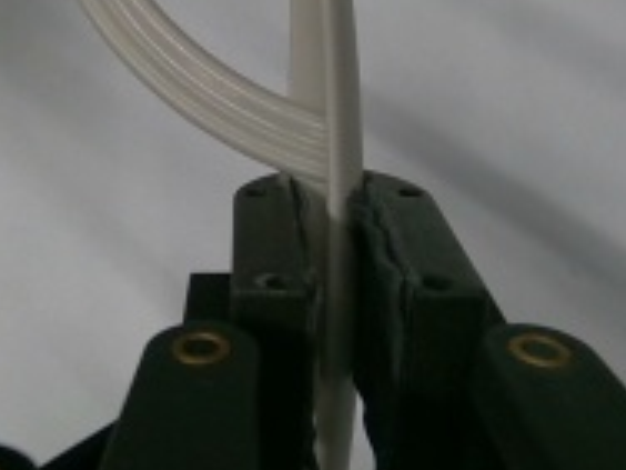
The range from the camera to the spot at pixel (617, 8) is 18.1 centimeters.
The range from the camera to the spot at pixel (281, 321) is 7.4 centimeters.
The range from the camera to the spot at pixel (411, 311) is 7.3 centimeters.
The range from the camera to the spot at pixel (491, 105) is 18.2 centimeters.
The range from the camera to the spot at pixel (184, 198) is 19.4 centimeters.
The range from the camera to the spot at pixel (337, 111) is 8.8 centimeters.
